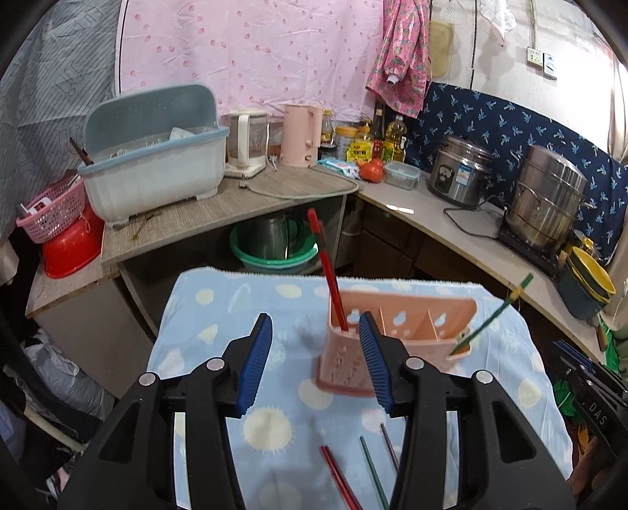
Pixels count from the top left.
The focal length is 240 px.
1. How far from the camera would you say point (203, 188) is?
Approximately 57.5 centimeters.
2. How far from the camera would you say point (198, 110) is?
Approximately 57.0 centimeters.
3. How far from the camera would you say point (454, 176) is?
Approximately 78.5 centimeters.
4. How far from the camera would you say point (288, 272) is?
Approximately 83.9 centimeters.
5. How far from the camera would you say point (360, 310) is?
Approximately 27.6 centimeters.
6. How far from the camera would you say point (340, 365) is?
Approximately 25.2 centimeters.
